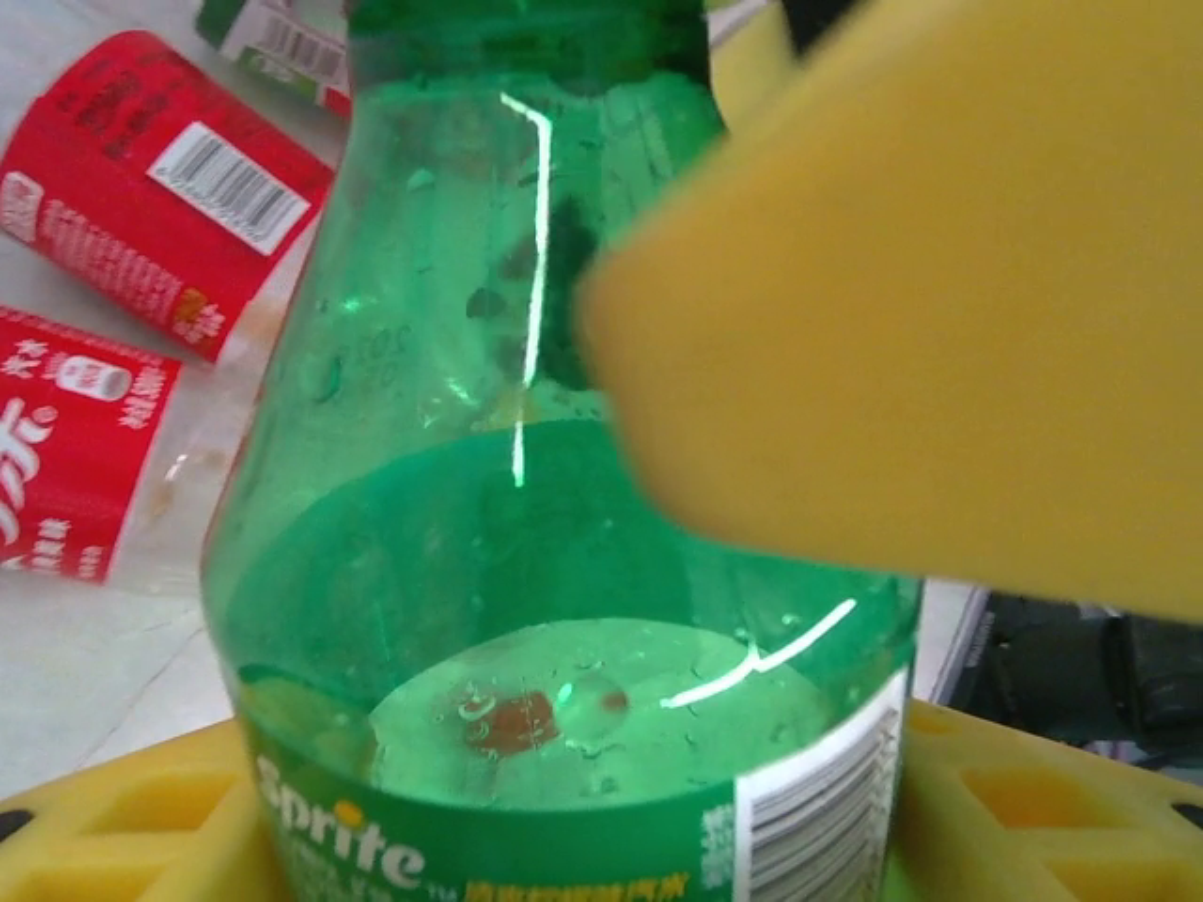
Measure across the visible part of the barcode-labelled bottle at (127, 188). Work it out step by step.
Physical span ≈ 6.4 cm
Edge pixels: (75, 274), (200, 71)
Apparent span = √((200 - 75)² + (274 - 71)²) = 238 px
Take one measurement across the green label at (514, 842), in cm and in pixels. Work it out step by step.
Physical span ≈ 3.5 cm
Edge pixels: (267, 809), (731, 871)
Apparent span = √((731 - 267)² + (871 - 809)²) = 468 px
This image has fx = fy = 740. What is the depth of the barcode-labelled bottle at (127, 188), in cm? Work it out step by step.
Distance from the camera = focal length · physical span / apparent span = 740 · 6.4 / 238 = 19.9 cm
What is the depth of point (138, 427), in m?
0.169
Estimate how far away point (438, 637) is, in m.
0.050
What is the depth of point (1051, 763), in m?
0.070
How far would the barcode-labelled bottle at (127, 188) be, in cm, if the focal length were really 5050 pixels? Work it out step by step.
Distance from the camera = focal length · physical span / apparent span = 5050 · 6.4 / 238 = 135.8 cm
